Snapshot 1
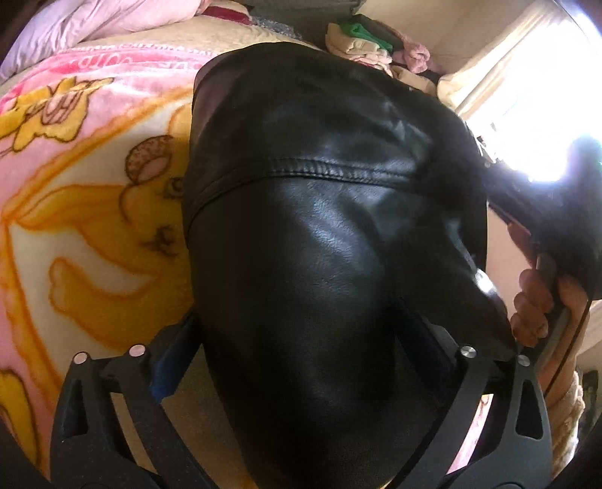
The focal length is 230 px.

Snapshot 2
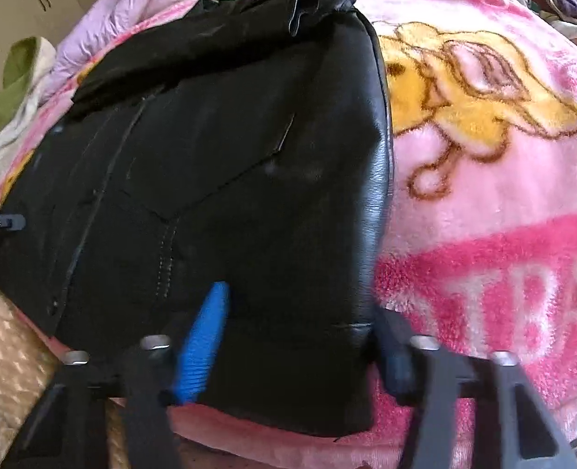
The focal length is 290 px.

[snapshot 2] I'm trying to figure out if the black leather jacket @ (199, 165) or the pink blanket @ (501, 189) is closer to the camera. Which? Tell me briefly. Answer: The pink blanket, I think.
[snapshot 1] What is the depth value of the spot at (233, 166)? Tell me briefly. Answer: Somewhere near 9.4 centimeters.
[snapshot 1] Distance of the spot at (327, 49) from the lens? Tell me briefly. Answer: Estimated at 114.3 centimeters.
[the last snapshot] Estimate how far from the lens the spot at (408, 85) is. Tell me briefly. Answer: Roughly 16.2 centimeters.
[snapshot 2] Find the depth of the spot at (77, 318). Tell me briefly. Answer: The camera is 14.5 centimeters from the spot at (77, 318).
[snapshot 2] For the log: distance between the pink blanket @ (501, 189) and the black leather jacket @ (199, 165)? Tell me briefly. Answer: It comes to 16.8 centimeters.
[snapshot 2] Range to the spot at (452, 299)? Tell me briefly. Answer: 10.6 centimeters from the camera.
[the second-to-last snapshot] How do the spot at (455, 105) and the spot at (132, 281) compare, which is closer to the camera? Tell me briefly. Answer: It looks like the spot at (132, 281) is nearer.
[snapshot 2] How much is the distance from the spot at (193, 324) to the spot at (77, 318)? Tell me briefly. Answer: I get 12.2 centimeters.
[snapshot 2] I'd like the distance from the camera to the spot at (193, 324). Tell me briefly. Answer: Roughly 9.0 centimeters from the viewpoint.
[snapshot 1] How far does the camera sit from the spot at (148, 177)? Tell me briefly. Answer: About 15.4 centimeters.
